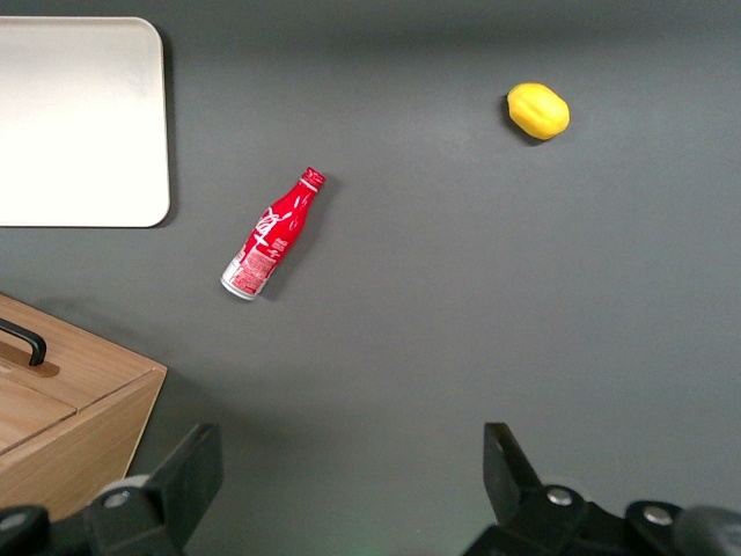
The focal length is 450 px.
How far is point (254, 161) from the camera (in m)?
0.60
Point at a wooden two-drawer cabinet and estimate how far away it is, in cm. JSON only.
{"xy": [70, 429], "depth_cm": 44.7}
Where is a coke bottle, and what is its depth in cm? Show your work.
Pixel: (271, 234)
Edges: (233, 295), (317, 171)
Size in the image = sqrt((317 - 233)^2 + (295 - 171)^2) = 150 px
Actual size: about 19.1 cm
Depth = focal length * actual size / size in the image = 450 * 19.1 / 150 = 57.3 cm
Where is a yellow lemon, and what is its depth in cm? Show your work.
Pixel: (537, 109)
Edges: (512, 89), (562, 132)
Size in the image = sqrt((562 - 512)^2 + (132 - 89)^2) = 66 px
Actual size: about 8.3 cm
Depth = focal length * actual size / size in the image = 450 * 8.3 / 66 = 56.6 cm
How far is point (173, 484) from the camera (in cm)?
10.8
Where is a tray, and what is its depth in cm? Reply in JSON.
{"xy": [82, 116], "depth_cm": 59.5}
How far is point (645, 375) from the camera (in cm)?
62.4
